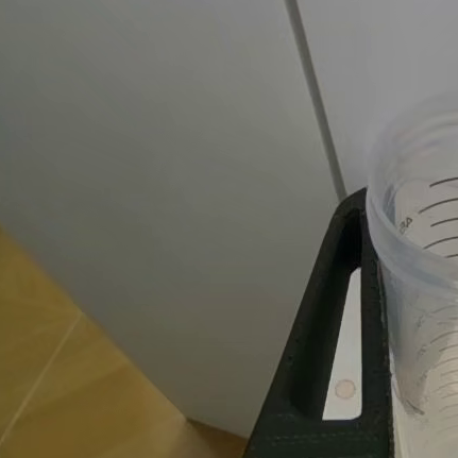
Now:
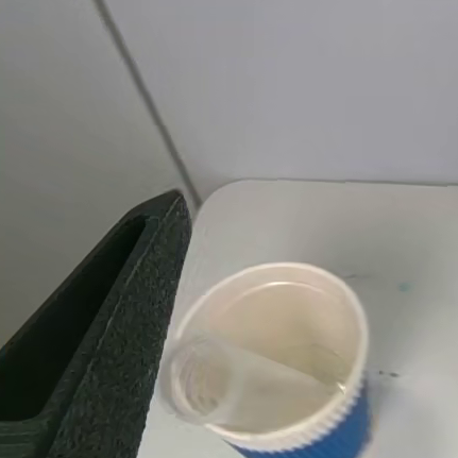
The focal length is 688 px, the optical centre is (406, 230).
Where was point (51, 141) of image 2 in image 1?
[192, 114]
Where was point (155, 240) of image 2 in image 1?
on the gripper
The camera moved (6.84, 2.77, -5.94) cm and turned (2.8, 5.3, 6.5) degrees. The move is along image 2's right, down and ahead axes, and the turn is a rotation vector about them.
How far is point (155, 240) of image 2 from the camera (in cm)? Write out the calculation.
Same point in image 1: it moves with the camera, so can't triangulate
Depth by eye: about 10.8 cm
